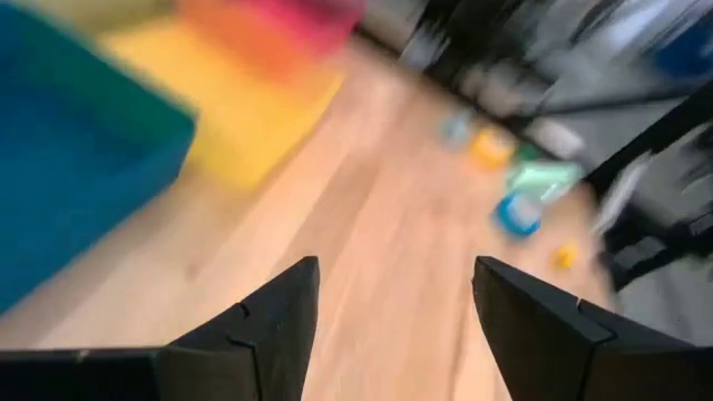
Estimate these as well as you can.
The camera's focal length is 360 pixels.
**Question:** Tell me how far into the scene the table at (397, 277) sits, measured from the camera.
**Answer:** I'd estimate 36.7 cm.

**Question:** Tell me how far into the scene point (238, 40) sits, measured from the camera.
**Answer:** I'd estimate 44.7 cm.

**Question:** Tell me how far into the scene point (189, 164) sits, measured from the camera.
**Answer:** I'd estimate 34.2 cm.

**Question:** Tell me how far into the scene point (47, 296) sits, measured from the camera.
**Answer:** I'd estimate 23.3 cm.

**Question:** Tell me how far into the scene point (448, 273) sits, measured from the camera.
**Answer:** I'd estimate 39.9 cm.

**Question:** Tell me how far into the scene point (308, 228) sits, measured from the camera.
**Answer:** I'd estimate 35.6 cm.

